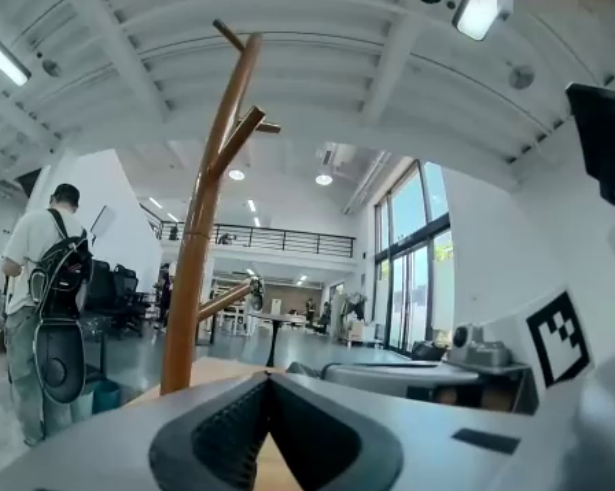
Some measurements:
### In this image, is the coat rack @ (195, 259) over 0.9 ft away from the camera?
no

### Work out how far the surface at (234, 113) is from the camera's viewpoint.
0.9 ft

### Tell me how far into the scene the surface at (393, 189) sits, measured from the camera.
18.8 ft

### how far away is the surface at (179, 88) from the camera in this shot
4.7 ft

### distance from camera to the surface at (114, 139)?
5.1 ft

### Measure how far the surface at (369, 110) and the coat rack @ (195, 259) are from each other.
6.4 ft

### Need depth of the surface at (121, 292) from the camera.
8.1 ft

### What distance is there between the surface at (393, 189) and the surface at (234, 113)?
20.2 ft

